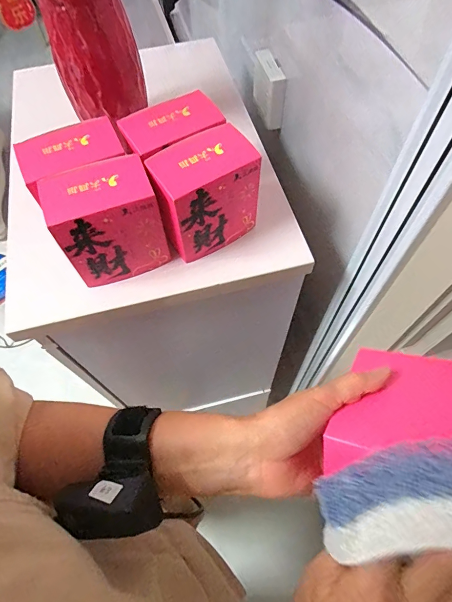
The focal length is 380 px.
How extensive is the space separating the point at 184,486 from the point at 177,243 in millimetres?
246

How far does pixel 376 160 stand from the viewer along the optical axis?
40.3cm

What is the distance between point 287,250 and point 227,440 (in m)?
0.26

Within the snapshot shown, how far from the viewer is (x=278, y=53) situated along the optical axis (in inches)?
23.85

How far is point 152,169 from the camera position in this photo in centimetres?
37.3

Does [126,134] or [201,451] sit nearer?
[201,451]

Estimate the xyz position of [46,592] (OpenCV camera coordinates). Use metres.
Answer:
(-0.086, 0.140, 0.182)

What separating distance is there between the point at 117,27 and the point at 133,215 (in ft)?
0.79

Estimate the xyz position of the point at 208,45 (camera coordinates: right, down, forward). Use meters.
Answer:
(-0.031, -0.461, 0.683)

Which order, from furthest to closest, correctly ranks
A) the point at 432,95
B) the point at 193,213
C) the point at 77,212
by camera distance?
1. the point at 193,213
2. the point at 77,212
3. the point at 432,95

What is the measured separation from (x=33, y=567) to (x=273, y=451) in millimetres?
145

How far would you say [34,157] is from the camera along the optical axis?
0.39m

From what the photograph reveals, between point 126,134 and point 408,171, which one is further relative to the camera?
point 126,134

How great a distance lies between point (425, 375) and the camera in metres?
0.28

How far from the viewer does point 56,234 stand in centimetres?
35.7

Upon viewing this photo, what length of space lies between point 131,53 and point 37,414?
1.392 ft

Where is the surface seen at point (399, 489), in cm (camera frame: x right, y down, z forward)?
(9.5, 10.3, 20.8)

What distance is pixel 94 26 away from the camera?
42.5 centimetres

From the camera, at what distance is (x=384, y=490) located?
212 mm

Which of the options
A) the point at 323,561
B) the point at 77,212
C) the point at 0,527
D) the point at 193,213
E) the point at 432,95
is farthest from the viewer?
the point at 193,213

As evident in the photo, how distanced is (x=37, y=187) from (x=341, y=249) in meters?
0.39

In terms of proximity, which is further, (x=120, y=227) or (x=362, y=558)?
(x=120, y=227)

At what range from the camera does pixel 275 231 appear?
1.555 ft
